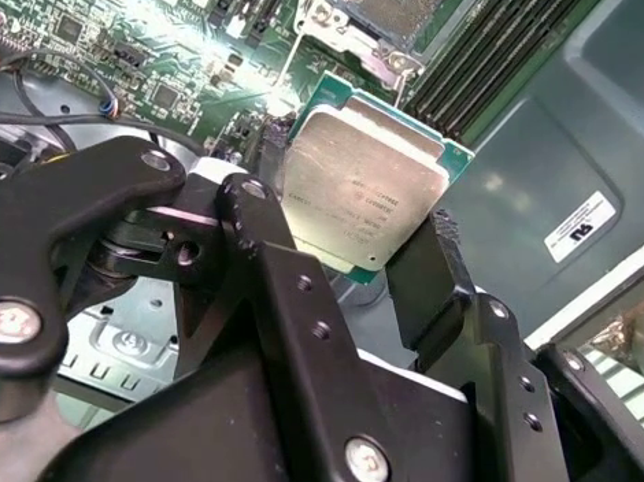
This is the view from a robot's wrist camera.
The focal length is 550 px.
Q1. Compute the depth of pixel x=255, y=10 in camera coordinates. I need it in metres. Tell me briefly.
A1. Close to 0.268 m.

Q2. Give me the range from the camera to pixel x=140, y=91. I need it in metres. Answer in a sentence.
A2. Its depth is about 0.296 m.

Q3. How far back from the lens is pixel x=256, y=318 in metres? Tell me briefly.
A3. Close to 0.086 m.

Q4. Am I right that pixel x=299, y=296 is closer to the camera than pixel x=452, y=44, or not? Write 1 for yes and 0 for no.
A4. 1

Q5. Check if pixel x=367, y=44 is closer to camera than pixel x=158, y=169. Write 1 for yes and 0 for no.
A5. 0

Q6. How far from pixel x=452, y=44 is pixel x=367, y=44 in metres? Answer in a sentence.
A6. That's roughly 0.045 m.

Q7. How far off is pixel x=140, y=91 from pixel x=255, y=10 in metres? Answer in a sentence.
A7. They're about 0.080 m apart.

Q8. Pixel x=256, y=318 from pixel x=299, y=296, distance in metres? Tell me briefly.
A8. Roughly 0.008 m.

